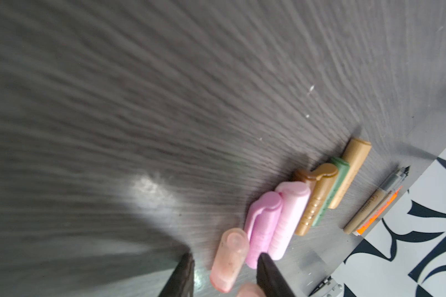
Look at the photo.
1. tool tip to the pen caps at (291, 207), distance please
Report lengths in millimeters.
45 millimeters.
